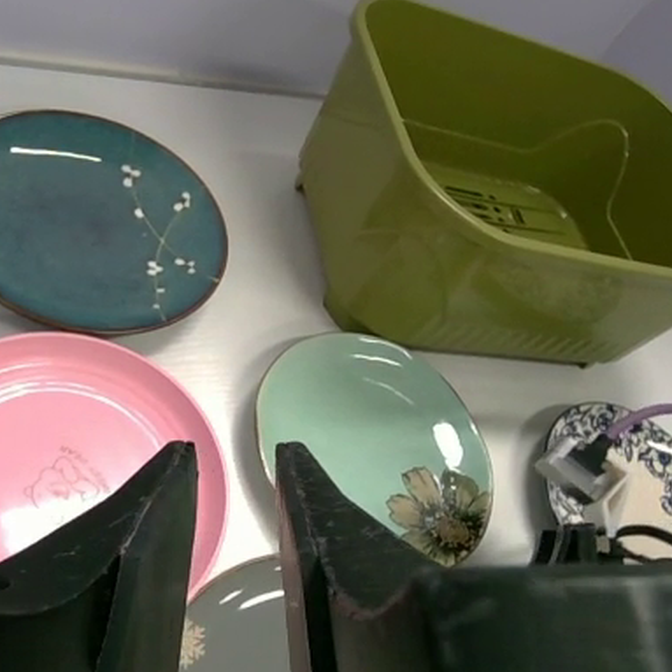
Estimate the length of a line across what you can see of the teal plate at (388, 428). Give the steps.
Actual span ≈ 19.1 cm
Edge pixels: (266, 379), (491, 489)
Span in the image = √((491 − 266)² + (489 − 379)²) = 250 px
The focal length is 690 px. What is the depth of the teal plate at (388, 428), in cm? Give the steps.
Depth = focal length × actual span ÷ span in the image = 690 × 19.1 ÷ 250 = 52.7 cm
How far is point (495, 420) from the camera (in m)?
0.588
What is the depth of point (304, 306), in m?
0.572
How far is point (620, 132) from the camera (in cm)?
69.4
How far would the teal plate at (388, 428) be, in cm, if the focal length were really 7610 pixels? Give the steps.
Depth = focal length × actual span ÷ span in the image = 7610 × 19.1 ÷ 250 = 581.4 cm
